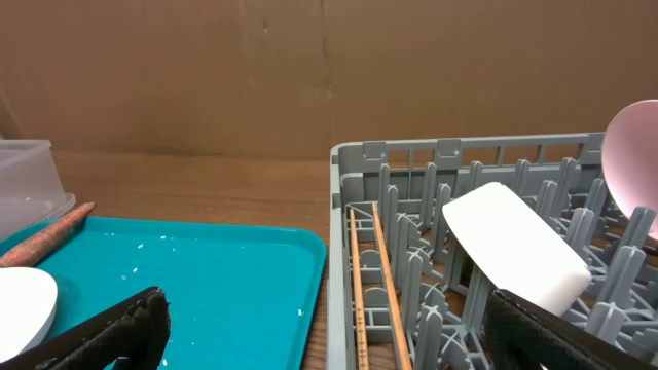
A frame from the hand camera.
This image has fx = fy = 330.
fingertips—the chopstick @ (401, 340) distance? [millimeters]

It measures 173 mm.

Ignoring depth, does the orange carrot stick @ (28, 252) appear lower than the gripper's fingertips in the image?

No.

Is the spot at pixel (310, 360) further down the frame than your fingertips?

Yes.

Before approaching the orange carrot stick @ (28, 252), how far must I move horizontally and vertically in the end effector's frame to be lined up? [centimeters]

It's 34.4 cm to the left and 15.8 cm down in the gripper's frame.

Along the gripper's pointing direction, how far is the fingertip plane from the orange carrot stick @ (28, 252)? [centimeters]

I'd say 23.8 cm.

